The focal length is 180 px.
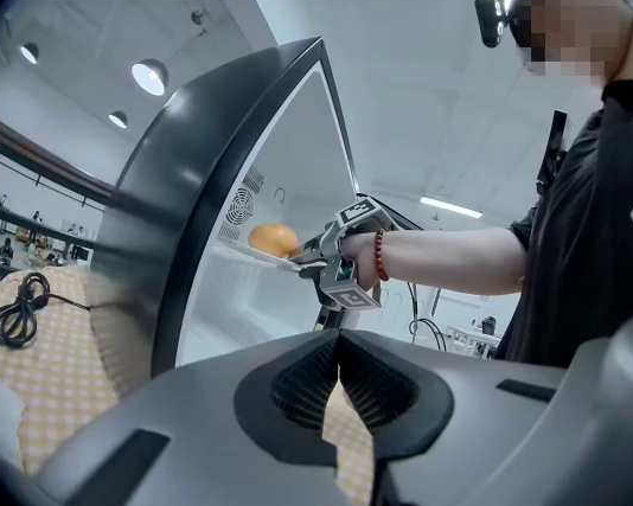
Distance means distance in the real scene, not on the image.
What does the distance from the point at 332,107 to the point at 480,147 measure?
3571 mm

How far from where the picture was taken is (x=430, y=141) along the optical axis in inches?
94.81

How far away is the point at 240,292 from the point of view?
1.575ft

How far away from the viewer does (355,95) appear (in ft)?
5.833

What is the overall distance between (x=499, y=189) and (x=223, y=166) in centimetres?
459.5

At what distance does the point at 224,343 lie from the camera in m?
0.299

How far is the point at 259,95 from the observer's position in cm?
11.9

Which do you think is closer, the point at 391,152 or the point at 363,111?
the point at 363,111

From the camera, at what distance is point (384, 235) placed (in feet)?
0.713

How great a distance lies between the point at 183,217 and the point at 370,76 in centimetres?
312.4

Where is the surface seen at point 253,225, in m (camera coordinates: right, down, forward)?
(-0.163, -0.068, 0.448)

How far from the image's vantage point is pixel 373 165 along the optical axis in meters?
3.603

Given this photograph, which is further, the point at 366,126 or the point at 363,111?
the point at 366,126

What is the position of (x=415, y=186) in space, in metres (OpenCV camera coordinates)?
(2.330, -1.566, 3.672)

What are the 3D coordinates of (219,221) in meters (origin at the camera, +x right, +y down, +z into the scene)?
(-0.076, -0.024, 0.132)

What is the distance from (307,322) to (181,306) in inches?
15.21

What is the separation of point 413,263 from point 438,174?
404.8 cm

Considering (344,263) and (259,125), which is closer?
(259,125)

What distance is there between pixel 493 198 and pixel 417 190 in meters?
1.795

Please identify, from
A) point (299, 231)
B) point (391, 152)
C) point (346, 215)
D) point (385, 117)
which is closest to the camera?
point (346, 215)

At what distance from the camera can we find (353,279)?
0.198m

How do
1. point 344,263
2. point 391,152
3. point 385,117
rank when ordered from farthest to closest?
point 391,152, point 385,117, point 344,263

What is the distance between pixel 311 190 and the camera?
1.574ft
